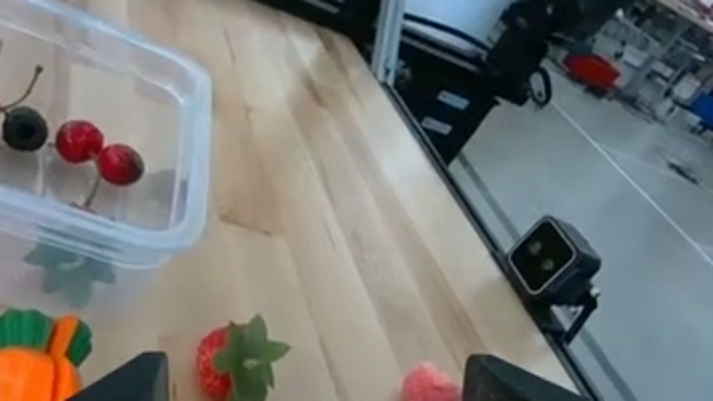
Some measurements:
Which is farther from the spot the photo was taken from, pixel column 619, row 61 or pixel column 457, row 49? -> pixel column 619, row 61
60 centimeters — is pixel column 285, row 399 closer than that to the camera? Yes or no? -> yes
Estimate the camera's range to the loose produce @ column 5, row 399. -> 17.2 centimeters
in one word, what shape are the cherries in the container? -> round
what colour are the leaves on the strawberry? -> dark green
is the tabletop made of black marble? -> no, the tabletop looks like light wood.
